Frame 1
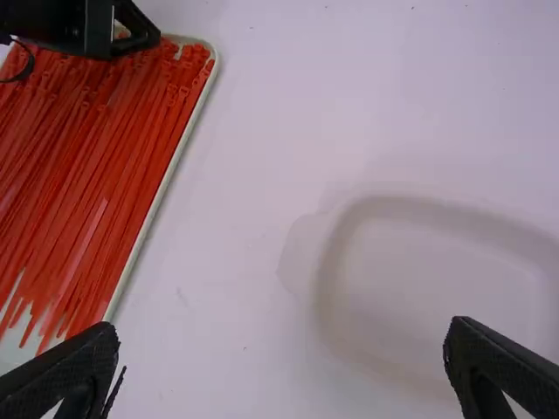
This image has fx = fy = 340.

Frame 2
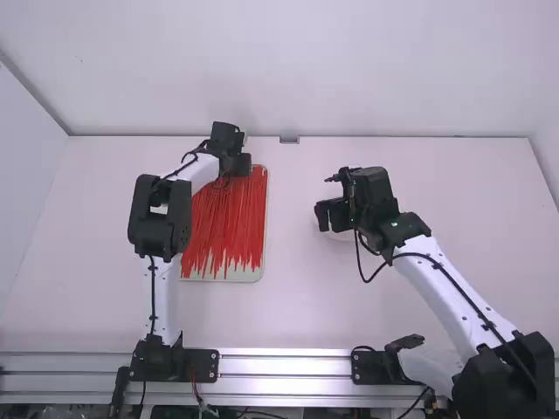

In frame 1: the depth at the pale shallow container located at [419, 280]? 27.6 centimetres.
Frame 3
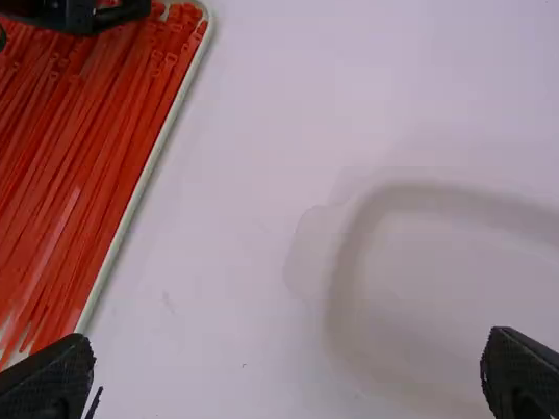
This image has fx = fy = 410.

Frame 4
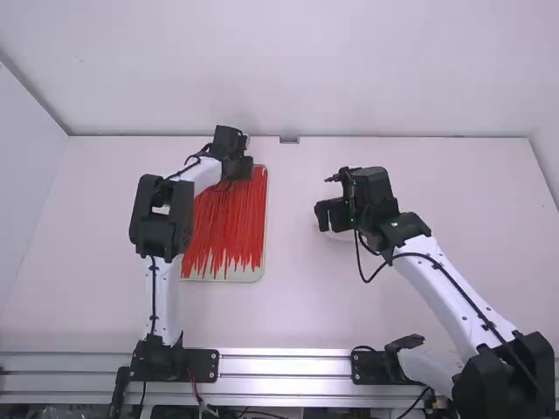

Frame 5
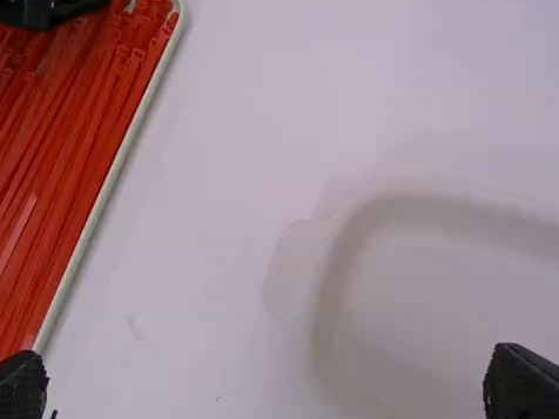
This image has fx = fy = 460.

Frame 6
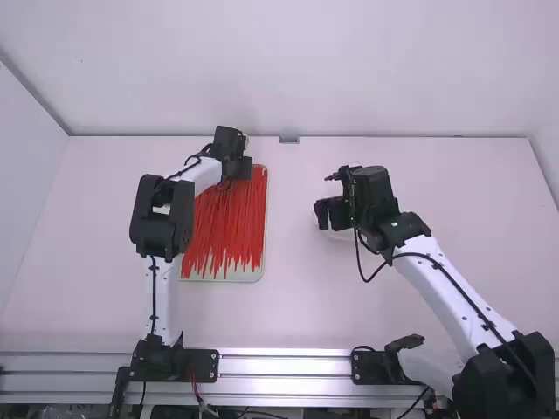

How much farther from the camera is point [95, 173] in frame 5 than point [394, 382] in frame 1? 7.0 centimetres.
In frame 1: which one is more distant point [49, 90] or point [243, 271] Point [49, 90].
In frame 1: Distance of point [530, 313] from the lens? 25.8 centimetres.
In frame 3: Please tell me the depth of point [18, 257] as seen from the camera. 32.6 centimetres.
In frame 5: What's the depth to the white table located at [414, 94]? 32.6 centimetres.
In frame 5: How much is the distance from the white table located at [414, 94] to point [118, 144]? 21.7 centimetres.
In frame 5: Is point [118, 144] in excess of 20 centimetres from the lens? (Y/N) Y.
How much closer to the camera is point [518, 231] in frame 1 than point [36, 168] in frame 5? 7.8 centimetres.
